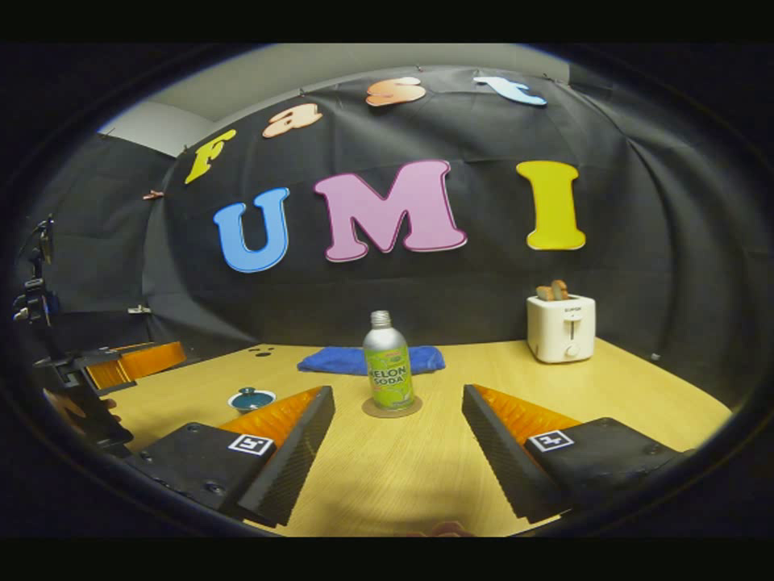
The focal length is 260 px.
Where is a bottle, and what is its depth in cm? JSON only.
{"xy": [388, 361], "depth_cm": 35.4}
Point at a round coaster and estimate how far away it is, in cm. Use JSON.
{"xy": [370, 408], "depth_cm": 39.0}
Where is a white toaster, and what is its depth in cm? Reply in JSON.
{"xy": [559, 319], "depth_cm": 42.6}
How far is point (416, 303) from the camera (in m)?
0.66
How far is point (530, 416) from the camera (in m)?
0.10
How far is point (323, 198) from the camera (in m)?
0.63
